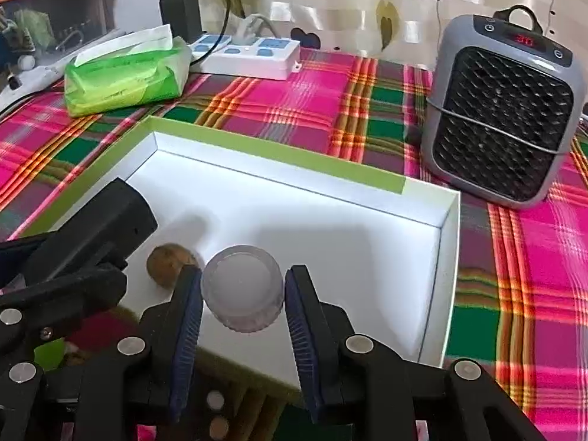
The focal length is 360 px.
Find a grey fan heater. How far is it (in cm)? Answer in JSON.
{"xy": [509, 91], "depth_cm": 18.7}
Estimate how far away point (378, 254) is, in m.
0.215
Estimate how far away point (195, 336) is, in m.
0.097
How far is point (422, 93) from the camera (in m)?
0.381
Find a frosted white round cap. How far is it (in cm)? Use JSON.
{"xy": [243, 288], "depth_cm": 11.4}
